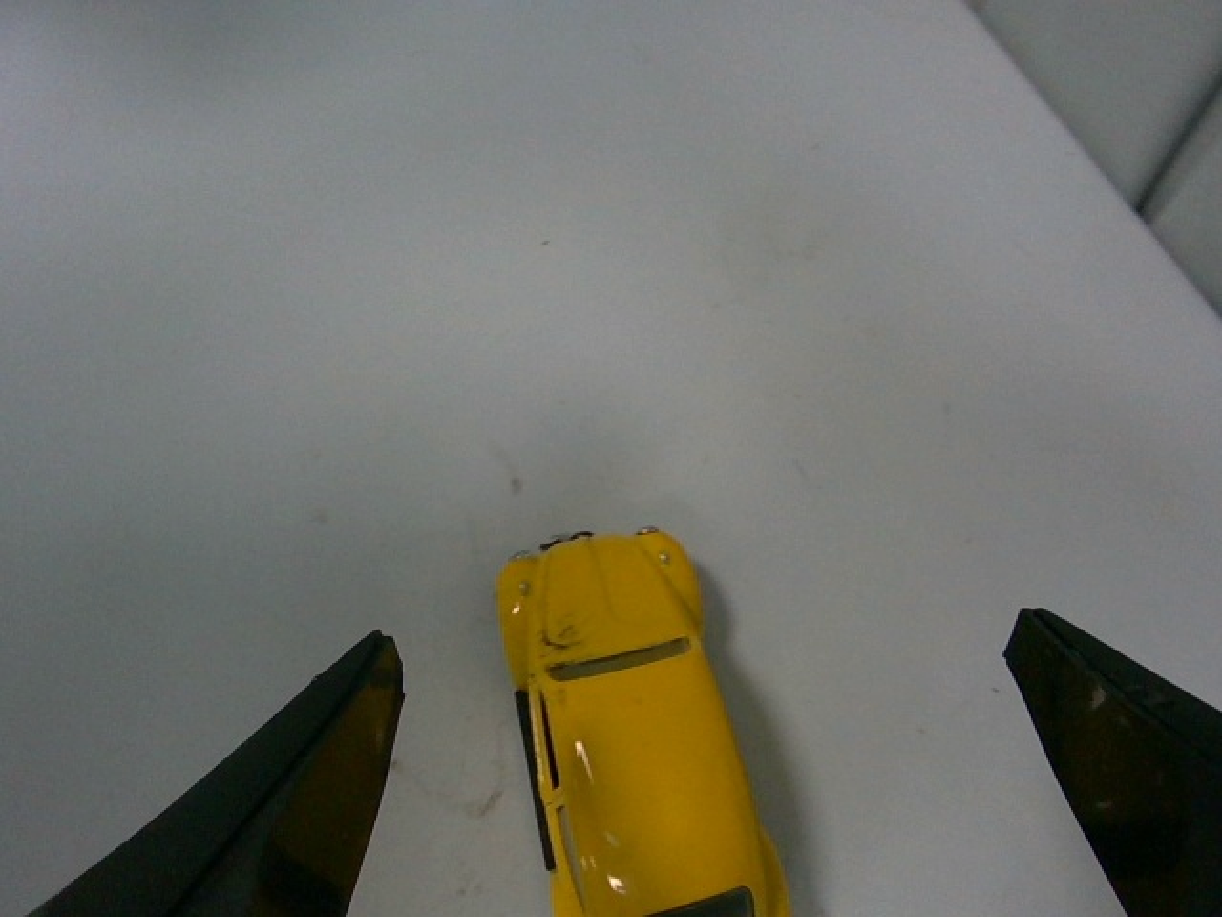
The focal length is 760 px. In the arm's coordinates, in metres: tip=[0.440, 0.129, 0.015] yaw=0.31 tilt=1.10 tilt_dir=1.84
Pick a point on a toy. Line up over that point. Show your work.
Toy: at (619, 719)
Spot straight below the gripper: (622, 740)
Gap right in the picture ~ -0.001 m
Gap up in the picture ~ 0.004 m
Picture right, in the arm's axes = (cos(yaw), sin(yaw)) = (cos(0.31), sin(0.31)) = (0.952, 0.305)
Picture up, in the arm's axes = (-sin(yaw), cos(yaw)) = (-0.305, 0.952)
Move = gap right * picture right + gap up * picture up = -0.001 * (0.952, 0.305) + 0.004 * (-0.305, 0.952) = (-0.002, 0.004) m
Goal = tip + move = (0.440, 0.129) + (-0.002, 0.004) = (0.438, 0.133) m
Length of the move = sqrt((-0.002)**2 + 0.004**2) = 0.004 m
Lined up before the move (within 0.02 m)? 0.004 < 0.02, so yes
